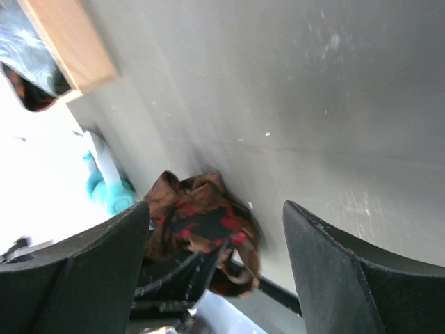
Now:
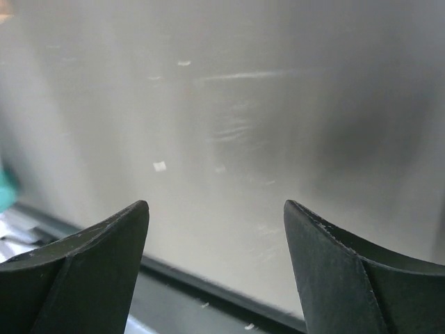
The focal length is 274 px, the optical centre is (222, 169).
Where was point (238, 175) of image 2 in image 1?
hidden
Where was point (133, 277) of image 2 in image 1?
on the gripper
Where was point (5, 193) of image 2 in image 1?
[125, 197]
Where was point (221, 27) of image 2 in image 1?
[299, 110]
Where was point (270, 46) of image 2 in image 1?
[352, 134]
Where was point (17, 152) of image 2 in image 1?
[128, 166]
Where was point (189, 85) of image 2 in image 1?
[270, 150]
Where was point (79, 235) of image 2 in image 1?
on the gripper
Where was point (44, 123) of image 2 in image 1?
[147, 151]
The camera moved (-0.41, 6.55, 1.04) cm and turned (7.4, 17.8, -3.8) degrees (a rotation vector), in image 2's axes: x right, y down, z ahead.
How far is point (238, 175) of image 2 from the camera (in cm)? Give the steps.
Same point in image 1: hidden, so can't triangulate
Depth by eye ≈ 18.4 cm
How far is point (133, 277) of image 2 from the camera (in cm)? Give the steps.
Same point in image 1: it moves with the camera, so can't triangulate
Depth by eye ≈ 12.2 cm
